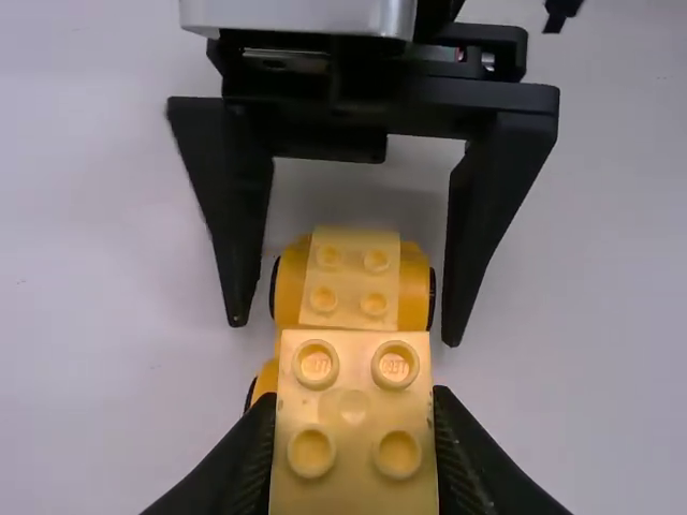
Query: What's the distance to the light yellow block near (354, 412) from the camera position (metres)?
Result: 0.083
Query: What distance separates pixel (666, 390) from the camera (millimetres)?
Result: 163
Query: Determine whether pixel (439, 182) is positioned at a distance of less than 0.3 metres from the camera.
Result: Yep.
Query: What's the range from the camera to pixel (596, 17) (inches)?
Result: 11.5
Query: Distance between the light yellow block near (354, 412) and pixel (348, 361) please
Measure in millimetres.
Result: 10
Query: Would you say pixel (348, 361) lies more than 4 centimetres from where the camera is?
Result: Yep.
